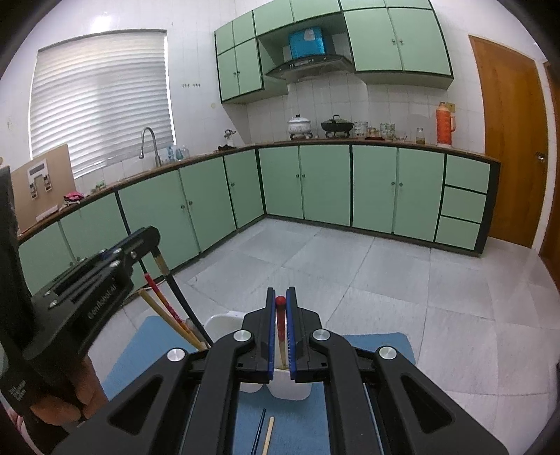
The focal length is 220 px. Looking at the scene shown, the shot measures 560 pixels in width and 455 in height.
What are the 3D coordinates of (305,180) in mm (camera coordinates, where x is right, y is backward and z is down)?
(219, -1858, -518)

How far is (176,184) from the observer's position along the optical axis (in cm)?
137.2

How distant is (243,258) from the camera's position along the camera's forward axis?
1.62 meters

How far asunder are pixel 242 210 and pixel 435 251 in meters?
1.75

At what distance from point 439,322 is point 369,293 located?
0.46 m

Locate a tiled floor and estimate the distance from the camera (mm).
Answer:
(403, 280), 1171 mm

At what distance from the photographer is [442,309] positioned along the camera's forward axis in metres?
0.89

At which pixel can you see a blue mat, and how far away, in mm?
[392,339], 334 mm

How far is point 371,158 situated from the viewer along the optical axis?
56.14 inches

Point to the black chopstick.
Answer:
(182, 301)

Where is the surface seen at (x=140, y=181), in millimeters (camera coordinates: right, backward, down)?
(-908, -1145, -374)

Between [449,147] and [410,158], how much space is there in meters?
0.34

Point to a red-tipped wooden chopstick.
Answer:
(281, 329)

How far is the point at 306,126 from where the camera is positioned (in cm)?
185.1

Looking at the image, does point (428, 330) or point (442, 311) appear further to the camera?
point (442, 311)

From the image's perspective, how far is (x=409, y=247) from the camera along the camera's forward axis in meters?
1.49

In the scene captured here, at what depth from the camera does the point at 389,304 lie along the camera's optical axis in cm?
102.8

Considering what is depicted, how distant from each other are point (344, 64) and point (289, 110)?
922 mm

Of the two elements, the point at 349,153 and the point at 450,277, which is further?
the point at 349,153

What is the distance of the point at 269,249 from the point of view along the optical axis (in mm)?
1717

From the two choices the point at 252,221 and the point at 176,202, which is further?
the point at 252,221

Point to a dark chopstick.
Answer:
(259, 432)
